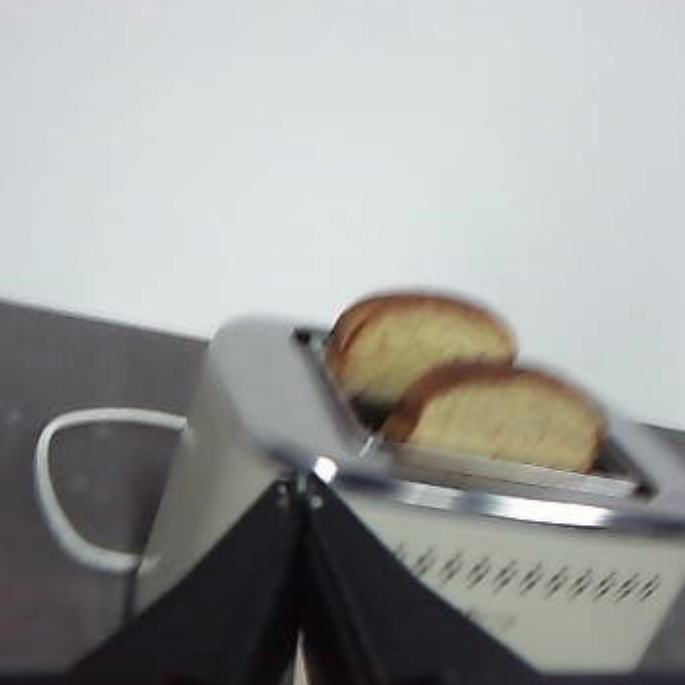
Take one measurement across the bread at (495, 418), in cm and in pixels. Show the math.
Real size ≈ 4.1 cm
Edges: (490, 455), (504, 366)
Apparent size = √((504 - 490)² + (455 - 366)²) = 90 px
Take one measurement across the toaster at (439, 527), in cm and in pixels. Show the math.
Real size ≈ 24.9 cm
Edges: (176, 454), (676, 594)
Apparent size = √((676 - 176)² + (594 - 454)²) = 519 px
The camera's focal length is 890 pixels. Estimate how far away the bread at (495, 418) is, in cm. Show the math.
Depth = focal length · real size / apparent size = 890 · 4.1 / 90 = 40.5 cm
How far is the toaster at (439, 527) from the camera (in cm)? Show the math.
Depth = focal length · real size / apparent size = 890 · 24.9 / 519 = 42.7 cm
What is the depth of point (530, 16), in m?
0.829
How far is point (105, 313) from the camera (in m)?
0.863
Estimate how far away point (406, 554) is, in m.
0.373
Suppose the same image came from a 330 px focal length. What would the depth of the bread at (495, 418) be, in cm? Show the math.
Depth = focal length · real size / apparent size = 330 · 4.1 / 90 = 15.0 cm
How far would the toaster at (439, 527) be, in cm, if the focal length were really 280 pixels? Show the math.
Depth = focal length · real size / apparent size = 280 · 24.9 / 519 = 13.4 cm
